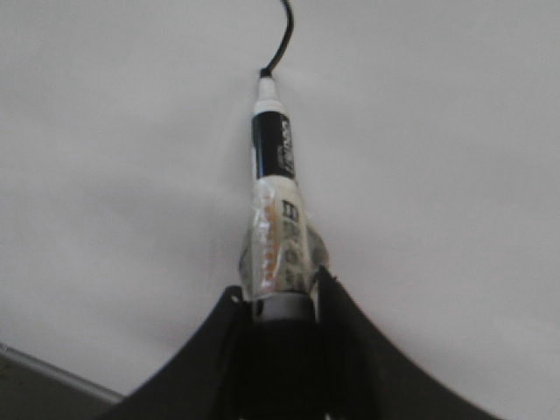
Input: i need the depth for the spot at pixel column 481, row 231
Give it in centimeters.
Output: 18.1 centimeters.
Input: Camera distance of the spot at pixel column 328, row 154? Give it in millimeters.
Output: It's roughly 188 millimeters from the lens.
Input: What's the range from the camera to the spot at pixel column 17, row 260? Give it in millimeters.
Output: Maybe 286 millimeters.
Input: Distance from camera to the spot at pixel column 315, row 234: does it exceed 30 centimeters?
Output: no
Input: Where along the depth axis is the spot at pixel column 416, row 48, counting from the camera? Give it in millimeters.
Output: I'd say 167 millimeters.
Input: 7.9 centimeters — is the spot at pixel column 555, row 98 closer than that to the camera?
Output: no
